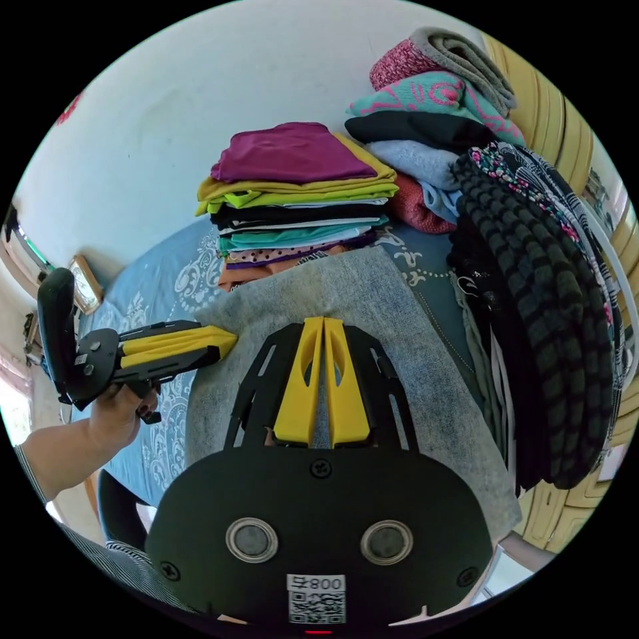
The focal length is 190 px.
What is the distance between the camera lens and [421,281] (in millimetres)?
345

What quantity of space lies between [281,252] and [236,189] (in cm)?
15.6

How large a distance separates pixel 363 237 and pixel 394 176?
0.472ft

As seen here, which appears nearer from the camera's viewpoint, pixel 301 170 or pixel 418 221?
pixel 301 170

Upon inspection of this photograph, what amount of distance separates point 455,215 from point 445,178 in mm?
81

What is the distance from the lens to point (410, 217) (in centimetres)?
35.3

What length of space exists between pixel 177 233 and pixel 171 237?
4.2cm

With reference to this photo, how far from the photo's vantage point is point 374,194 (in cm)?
28.9

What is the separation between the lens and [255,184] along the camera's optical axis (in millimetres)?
240

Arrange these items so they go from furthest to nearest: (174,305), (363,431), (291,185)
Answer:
(174,305) → (291,185) → (363,431)

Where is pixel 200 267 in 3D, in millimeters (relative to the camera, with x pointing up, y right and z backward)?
(183, -395, -514)

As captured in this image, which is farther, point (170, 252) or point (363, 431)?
point (170, 252)

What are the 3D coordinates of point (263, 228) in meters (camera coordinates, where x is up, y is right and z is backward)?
(0.171, -0.104, -0.300)

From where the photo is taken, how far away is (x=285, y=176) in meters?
0.247

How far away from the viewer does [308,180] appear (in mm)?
255

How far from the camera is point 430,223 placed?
352 mm

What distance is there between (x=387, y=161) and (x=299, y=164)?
20.3 cm

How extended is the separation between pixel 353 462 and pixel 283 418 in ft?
0.100

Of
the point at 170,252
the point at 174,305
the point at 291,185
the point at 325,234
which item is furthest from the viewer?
the point at 170,252

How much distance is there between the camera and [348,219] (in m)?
0.324

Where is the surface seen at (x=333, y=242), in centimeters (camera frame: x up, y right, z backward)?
(17.2, 2.3, -37.1)

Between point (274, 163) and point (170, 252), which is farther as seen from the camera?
point (170, 252)

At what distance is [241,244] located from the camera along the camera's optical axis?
0.316 meters
